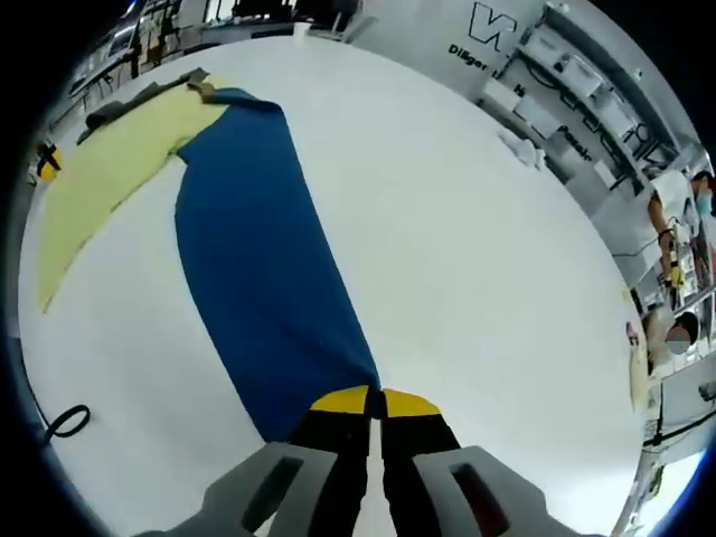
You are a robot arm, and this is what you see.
<question>Find which of the blue sleeve near (256, 257) and the point at (487, 237) lies farther from the camera.</question>
<answer>Of the blue sleeve near (256, 257) and the point at (487, 237), the one with the larger depth is the point at (487, 237).</answer>
<question>Calculate the distance from the point at (487, 237) to the point at (570, 271). Measure in inches.</question>
<answer>Taking depth into account, the point at (487, 237) and the point at (570, 271) are 9 inches apart.</answer>
<question>Let me know whether the point at (184, 316) is farther from the camera than 2 inches. Yes or no?</question>
<answer>Yes</answer>
<question>How far from the camera would you say the point at (486, 317) is, in inches?</question>
<answer>Along the camera's viewing axis, the point at (486, 317) is 7 inches out.</answer>
<question>Can you measure the blue sleeve near (256, 257) to the point at (501, 425), in inches?</question>
<answer>The straight-line distance between the blue sleeve near (256, 257) and the point at (501, 425) is 9 inches.</answer>
<question>Which has the larger distance to the camera, the point at (301, 140) or the point at (570, 271)?</question>
<answer>Between the point at (570, 271) and the point at (301, 140), the one that lies farther from the camera is the point at (570, 271).</answer>
